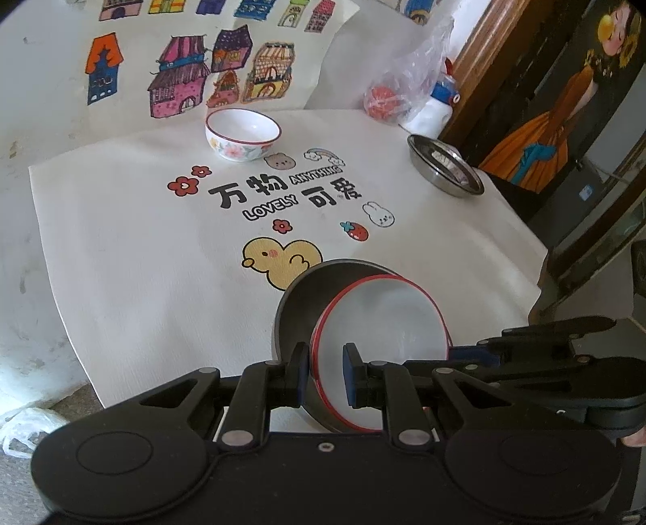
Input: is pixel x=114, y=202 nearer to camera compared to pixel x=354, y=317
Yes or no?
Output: no
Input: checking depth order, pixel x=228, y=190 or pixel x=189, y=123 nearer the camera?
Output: The closer one is pixel x=228, y=190.
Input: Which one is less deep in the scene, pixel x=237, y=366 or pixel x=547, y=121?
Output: Pixel x=237, y=366 is nearer.
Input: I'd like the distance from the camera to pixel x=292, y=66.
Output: It's about 37.2 centimeters away.
